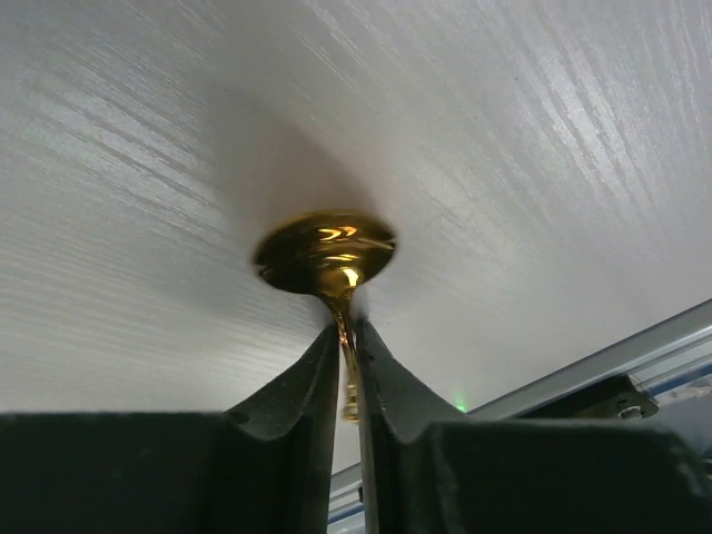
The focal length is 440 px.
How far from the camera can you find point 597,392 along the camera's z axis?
23.8 cm

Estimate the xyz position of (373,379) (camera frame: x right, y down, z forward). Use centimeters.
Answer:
(0.4, 2.4, 9.6)

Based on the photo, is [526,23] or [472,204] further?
[472,204]

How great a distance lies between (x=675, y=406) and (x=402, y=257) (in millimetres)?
264

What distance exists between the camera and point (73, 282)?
106 mm

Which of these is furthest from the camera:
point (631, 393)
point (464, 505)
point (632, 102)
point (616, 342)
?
point (631, 393)

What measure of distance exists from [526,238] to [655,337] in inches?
5.31

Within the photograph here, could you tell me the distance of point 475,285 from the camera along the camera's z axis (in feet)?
0.447

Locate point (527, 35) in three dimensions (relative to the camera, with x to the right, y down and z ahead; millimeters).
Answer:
(31, -42, 77)

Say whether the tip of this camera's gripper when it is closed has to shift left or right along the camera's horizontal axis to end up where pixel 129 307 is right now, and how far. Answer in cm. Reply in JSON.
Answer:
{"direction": "left", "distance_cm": 5.8}

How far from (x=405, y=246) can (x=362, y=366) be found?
0.033 m

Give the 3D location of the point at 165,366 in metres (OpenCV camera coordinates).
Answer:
(-0.063, 0.032, 0.143)

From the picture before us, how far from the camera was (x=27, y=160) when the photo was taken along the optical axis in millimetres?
81

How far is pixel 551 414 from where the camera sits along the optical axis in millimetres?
249

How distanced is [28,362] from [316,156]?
109mm

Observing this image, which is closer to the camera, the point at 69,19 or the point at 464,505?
the point at 464,505

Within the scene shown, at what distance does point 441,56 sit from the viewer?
7.8 centimetres

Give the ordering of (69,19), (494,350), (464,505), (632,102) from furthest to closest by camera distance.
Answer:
(494,350), (632,102), (69,19), (464,505)

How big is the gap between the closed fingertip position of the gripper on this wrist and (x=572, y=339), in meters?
0.105

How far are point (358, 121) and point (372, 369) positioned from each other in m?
0.055

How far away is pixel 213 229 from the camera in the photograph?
4.01 inches

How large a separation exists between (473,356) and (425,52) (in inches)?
5.18

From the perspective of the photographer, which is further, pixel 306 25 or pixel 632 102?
pixel 632 102

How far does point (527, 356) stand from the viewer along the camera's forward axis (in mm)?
191

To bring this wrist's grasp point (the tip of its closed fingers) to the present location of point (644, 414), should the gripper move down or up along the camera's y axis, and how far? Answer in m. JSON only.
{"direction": "down", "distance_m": 0.069}

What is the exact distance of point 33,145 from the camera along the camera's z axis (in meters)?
0.079

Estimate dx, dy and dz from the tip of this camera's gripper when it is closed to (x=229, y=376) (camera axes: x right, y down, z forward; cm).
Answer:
(-4.2, 1.8, 0.8)
